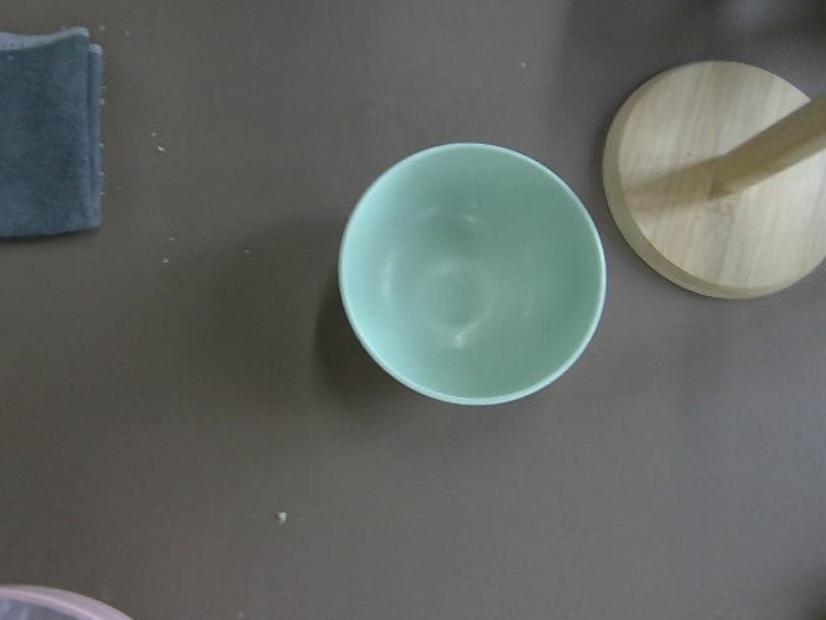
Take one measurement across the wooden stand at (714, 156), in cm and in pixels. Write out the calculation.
Physical size ≈ 14.6 cm
Edge pixels: (714, 62), (714, 295)
Size in the image = 295 - 62 = 233 px
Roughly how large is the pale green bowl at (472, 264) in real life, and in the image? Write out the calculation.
Physical size ≈ 13.2 cm
Edge pixels: (378, 179), (566, 368)
Size in the image = √((566 - 378)² + (368 - 179)²) = 267 px
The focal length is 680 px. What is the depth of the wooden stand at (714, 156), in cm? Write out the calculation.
Depth = focal length · physical size / size in the image = 680 · 14.6 / 233 = 42.6 cm
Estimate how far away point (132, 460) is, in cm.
36.5
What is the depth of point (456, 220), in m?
0.38
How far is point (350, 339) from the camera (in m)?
0.39
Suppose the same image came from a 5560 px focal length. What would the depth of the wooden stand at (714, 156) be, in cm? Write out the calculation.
Depth = focal length · physical size / size in the image = 5560 · 14.6 / 233 = 348.4 cm
